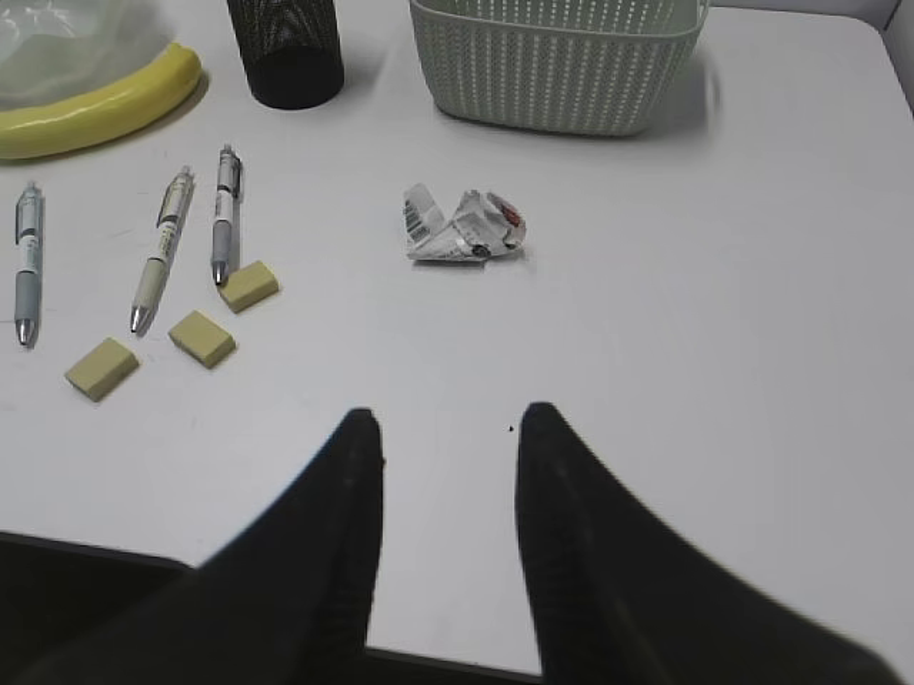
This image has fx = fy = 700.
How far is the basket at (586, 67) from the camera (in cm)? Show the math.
Physical size ~ 17.5 cm
Opposite edges: (423, 67), (680, 67)
Size in the image = 680 - 423 = 257 px
Depth = focal length * physical size / size in the image = 700 * 17.5 / 257 = 47.7 cm
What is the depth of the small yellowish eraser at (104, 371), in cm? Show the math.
Physical size ~ 2.4 cm
Opposite edges: (89, 353), (116, 385)
Size in the image = sqrt((116 - 89)**2 + (385 - 353)**2) = 42 px
Depth = focal length * physical size / size in the image = 700 * 2.4 / 42 = 40.0 cm
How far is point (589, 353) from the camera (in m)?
0.40
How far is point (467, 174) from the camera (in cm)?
49.0
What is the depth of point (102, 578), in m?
0.32
